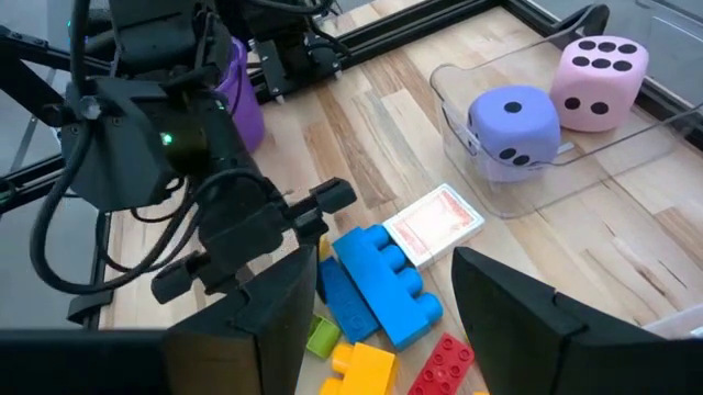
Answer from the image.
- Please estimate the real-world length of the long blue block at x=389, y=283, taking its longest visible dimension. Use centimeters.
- ~12.9 centimeters
